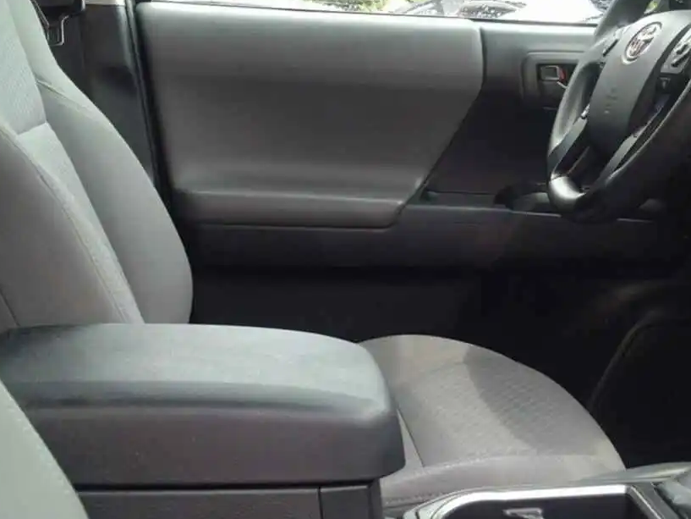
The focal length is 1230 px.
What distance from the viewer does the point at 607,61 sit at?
1.57 meters

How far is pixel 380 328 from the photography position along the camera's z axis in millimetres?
2117

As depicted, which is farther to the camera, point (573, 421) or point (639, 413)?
point (639, 413)

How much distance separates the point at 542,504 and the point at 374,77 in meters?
1.09

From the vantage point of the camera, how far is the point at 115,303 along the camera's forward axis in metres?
1.18

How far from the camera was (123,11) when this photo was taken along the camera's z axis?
2096 millimetres

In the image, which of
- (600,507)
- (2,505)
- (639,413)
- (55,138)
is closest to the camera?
(2,505)

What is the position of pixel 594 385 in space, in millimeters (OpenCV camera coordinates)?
(401, 204, 1957)

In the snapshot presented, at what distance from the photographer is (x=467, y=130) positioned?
2.13 m

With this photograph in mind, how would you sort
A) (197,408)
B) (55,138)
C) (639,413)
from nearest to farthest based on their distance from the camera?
(197,408) < (55,138) < (639,413)

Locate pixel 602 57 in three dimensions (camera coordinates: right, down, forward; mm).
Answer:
(344, -270, 1622)

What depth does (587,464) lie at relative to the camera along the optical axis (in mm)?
1341

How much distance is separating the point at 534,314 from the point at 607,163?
66cm

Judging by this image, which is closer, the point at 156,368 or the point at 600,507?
the point at 156,368

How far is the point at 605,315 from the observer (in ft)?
6.60

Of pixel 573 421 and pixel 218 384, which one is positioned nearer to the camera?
pixel 218 384

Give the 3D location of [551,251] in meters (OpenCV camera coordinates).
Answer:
(0.35, -0.01, 2.06)

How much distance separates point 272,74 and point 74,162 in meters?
0.68

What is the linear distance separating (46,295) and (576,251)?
3.68ft

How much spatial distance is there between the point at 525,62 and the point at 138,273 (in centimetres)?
89

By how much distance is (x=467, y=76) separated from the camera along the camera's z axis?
6.91ft

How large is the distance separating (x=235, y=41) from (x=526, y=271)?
2.06 ft

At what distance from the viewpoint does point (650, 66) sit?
1440 millimetres
